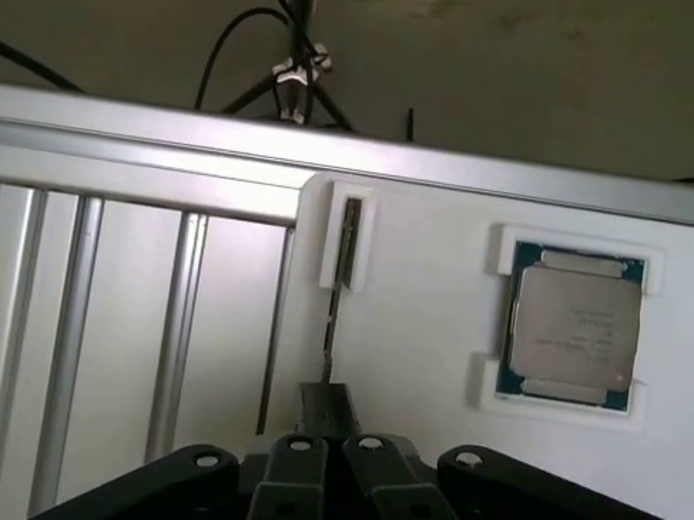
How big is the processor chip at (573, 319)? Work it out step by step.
Real size ≈ 5.1 cm
Edge pixels: (562, 399), (583, 252)
Size in the image = sqrt((583 - 562)^2 + (399 - 252)^2) = 148 px
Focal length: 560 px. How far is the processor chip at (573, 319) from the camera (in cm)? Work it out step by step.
Depth = focal length * real size / size in the image = 560 * 5.1 / 148 = 19.3 cm
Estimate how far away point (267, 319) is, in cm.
21.1
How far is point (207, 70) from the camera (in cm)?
109.2
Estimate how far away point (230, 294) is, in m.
0.212
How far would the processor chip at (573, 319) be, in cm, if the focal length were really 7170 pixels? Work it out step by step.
Depth = focal length * real size / size in the image = 7170 * 5.1 / 148 = 247.1 cm
